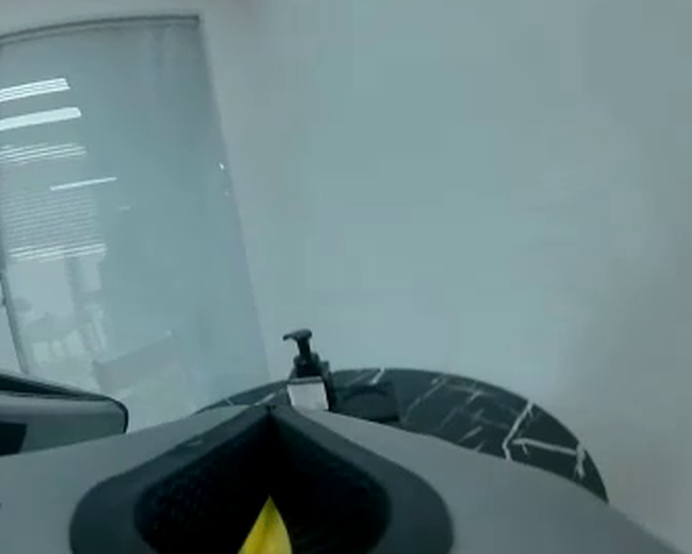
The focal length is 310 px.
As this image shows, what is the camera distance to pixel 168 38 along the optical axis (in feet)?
3.882

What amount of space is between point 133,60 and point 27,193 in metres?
0.849

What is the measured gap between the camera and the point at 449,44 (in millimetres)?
598

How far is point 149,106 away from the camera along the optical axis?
1.172 m

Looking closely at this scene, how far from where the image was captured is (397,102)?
0.767 m

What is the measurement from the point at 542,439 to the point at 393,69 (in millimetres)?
879

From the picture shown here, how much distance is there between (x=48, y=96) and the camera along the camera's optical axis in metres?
0.915

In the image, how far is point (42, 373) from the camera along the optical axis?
38.25 inches

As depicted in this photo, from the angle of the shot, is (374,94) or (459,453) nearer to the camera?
(459,453)

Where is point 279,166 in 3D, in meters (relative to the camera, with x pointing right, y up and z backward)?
(-0.290, 0.504, -1.335)

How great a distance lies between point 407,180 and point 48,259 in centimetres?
148.4

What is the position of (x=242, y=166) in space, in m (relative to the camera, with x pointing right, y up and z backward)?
(-0.490, 0.539, -1.390)

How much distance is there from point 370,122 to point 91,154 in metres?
1.248

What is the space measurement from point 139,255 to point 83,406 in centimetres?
134.2

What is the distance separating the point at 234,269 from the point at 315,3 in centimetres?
119.9

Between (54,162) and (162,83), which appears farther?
(162,83)

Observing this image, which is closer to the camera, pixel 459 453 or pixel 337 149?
pixel 459 453

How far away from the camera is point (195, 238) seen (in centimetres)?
131.3

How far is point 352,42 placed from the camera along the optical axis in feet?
2.745

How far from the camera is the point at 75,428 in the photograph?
0.108m

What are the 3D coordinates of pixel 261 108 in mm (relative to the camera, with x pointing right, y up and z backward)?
(-405, 858, -1403)
